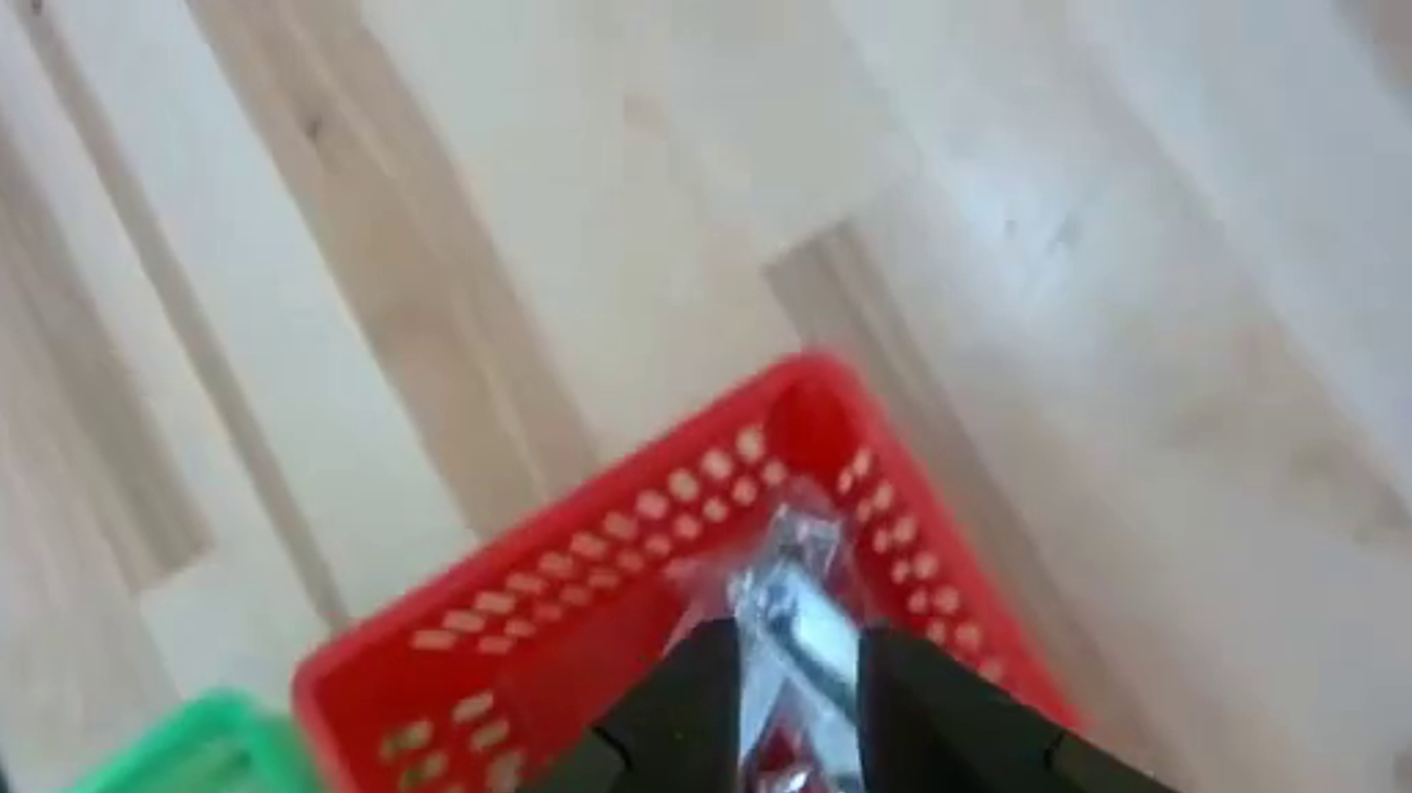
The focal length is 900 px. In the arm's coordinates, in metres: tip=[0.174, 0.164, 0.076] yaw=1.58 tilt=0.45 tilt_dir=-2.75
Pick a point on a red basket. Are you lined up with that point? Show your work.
Red basket: at (458, 689)
Where the gripper would land: (832, 610)
Error right in the image: about -0.077 m
Error up in the image: about -0.017 m
Image right, in the arm's axes = (cos(yaw), sin(yaw)) = (cos(1.58), sin(1.58)) = (-0.009, 1.000)
Image up, in the arm's axes = (-sin(yaw), cos(yaw)) = (-1.000, -0.009)
Move = error right * image right + error up * image up = -0.077 * (-0.009, 1.000) + (-0.017) * (-1.000, -0.009) = (0.018, -0.077) m
New position = tip + move = (0.174, 0.164) + (0.018, -0.077) = (0.192, 0.087) m
Length of the move = sqrt(0.018^2 + (-0.077)^2) = 0.079 m
Lined up (within 0.02 m)? 0.079 >= 0.02, so no
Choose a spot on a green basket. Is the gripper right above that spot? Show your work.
Green basket: at (213, 775)
Where the gripper would land: (832, 610)
Error right in the image: about -0.112 m
Error up in the image: about -0.030 m
Image right, in the arm's axes = (cos(yaw), sin(yaw)) = (cos(1.58), sin(1.58)) = (-0.009, 1.000)
Image up, in the arm's axes = (-sin(yaw), cos(yaw)) = (-1.000, -0.009)
Move = error right * image right + error up * image up = -0.112 * (-0.009, 1.000) + (-0.030) * (-1.000, -0.009) = (0.031, -0.112) m
New position = tip + move = (0.174, 0.164) + (0.031, -0.112) = (0.205, 0.052) m
Length of the move = sqrt(0.031^2 + (-0.112)^2) = 0.116 m
Lined up (within 0.02 m)? 0.116 >= 0.02, so no
